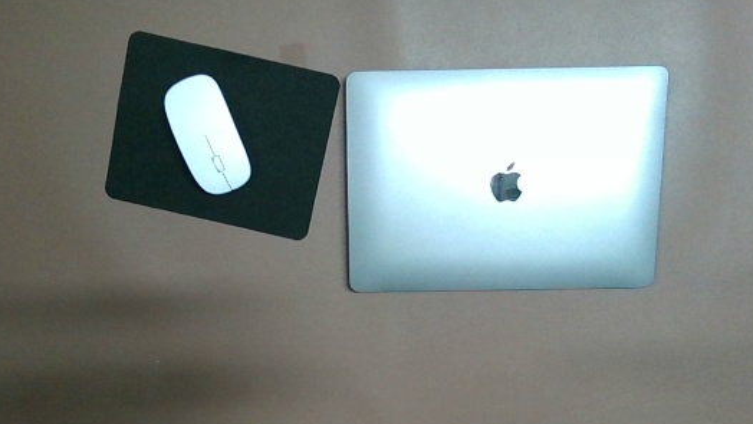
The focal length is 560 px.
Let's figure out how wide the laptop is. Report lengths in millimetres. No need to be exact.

Close to 211 millimetres.

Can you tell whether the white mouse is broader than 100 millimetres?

no

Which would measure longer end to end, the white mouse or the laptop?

It'd be the laptop.

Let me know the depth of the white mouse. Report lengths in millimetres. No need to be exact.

The depth is 517 millimetres.

